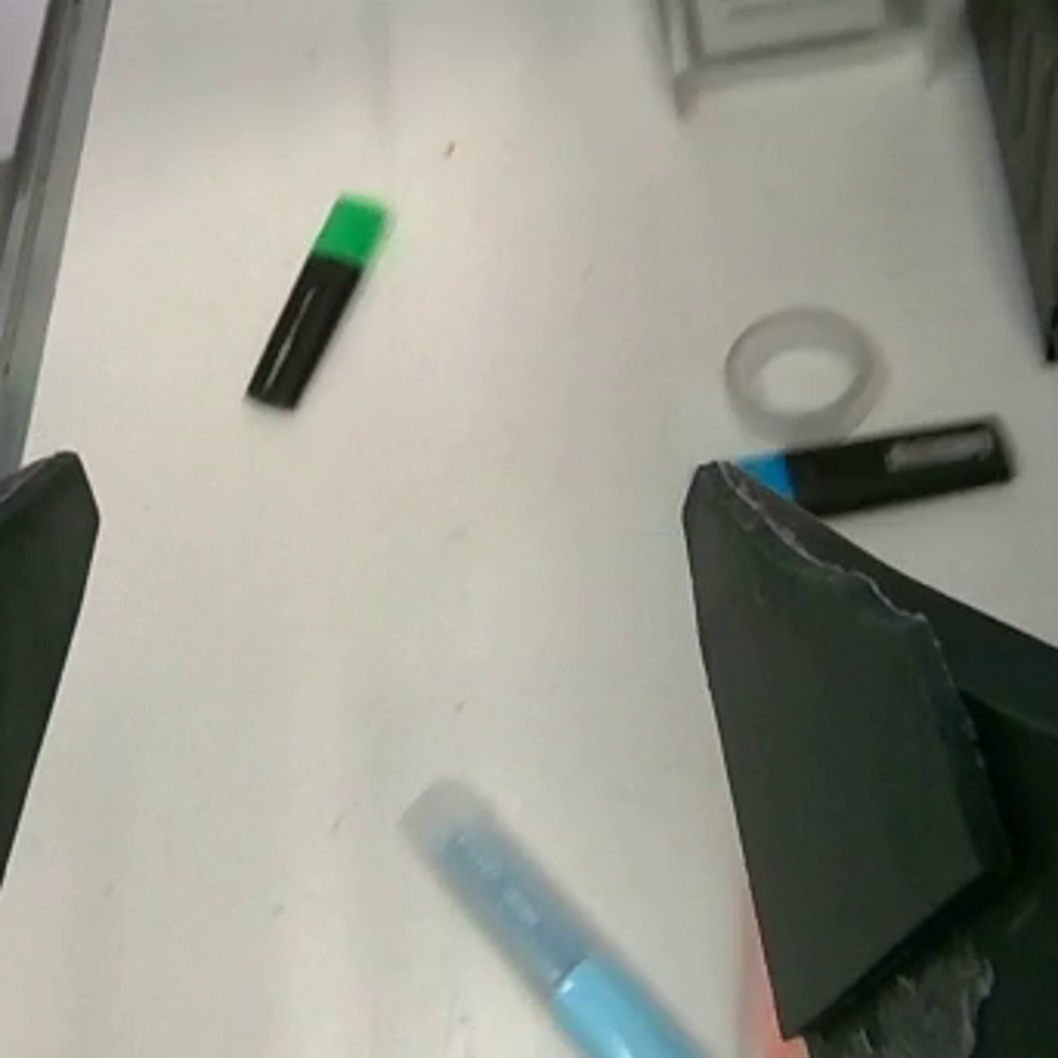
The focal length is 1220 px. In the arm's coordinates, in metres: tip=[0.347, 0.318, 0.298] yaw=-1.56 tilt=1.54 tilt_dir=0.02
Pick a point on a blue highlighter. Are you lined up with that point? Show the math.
Blue highlighter: at (607, 1016)
Going straight down, the gripper lands at: (655, 947)
Error right in the image ≈ -0.013 m
Error up in the image ≈ -0.021 m
Image right, in the arm's axes = (cos(yaw), sin(yaw)) = (cos(-1.56), sin(-1.56)) = (0.011, -1.000)
Image up, in the arm's axes = (-sin(yaw), cos(yaw)) = (1.000, 0.011)
Move = error right × image right + error up × image up = -0.013 × (0.011, -1.000) + (-0.021) × (1.000, 0.011) = (-0.021, 0.013) m
Goal = tip + move = (0.347, 0.318) + (-0.021, 0.013) = (0.326, 0.331) m
Distance to move = √((-0.021)² + 0.013²) = 0.025 m
Lined up (within 0.02 m)? 0.025 ≥ 0.02, so no
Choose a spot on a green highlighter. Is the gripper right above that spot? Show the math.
Green highlighter: at (354, 230)
Going straight down, the gripper lands at: (655, 947)
Error right in the image ≈ -0.104 m
Error up in the image ≈ 0.296 m
Image right, in the arm's axes = (cos(yaw), sin(yaw)) = (cos(-1.56), sin(-1.56)) = (0.011, -1.000)
Image up, in the arm's axes = (-sin(yaw), cos(yaw)) = (1.000, 0.011)
Move = error right × image right + error up × image up = -0.104 × (0.011, -1.000) + 0.296 × (1.000, 0.011) = (0.295, 0.107) m
Goal = tip + move = (0.347, 0.318) + (0.295, 0.107) = (0.642, 0.425) m
Distance to move = √(0.295² + 0.107²) = 0.314 m
Lined up (within 0.02 m)? 0.314 ≥ 0.02, so no
